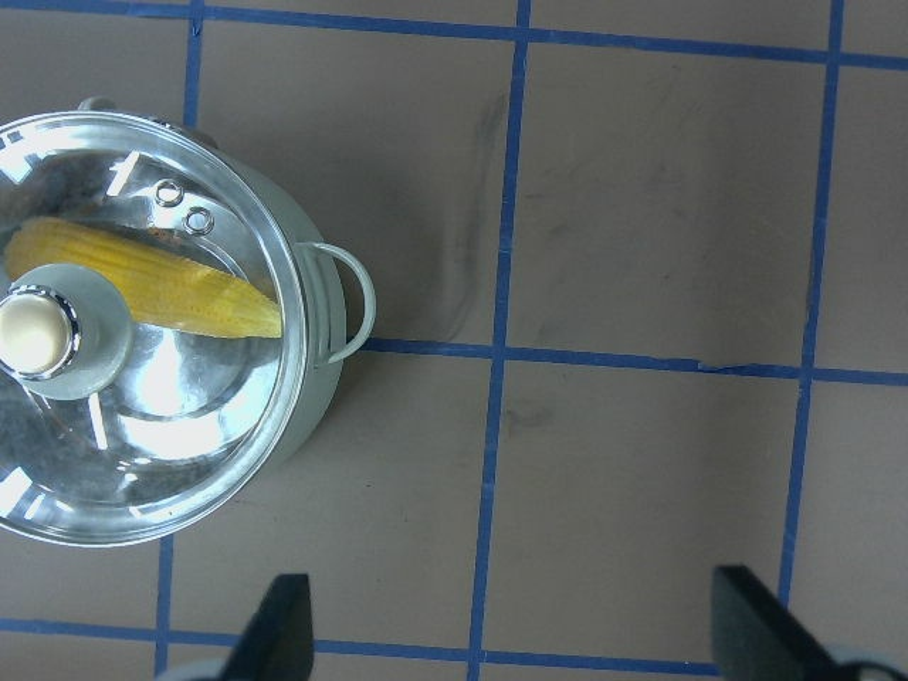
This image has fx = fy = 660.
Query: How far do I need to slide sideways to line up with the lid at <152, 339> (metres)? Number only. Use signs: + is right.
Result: -0.212
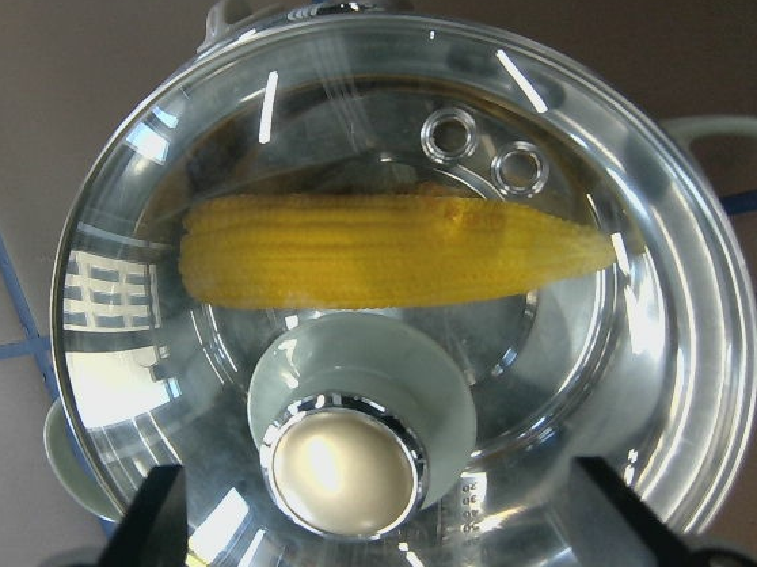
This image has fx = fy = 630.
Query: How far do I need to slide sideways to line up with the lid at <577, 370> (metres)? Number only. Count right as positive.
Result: +0.097
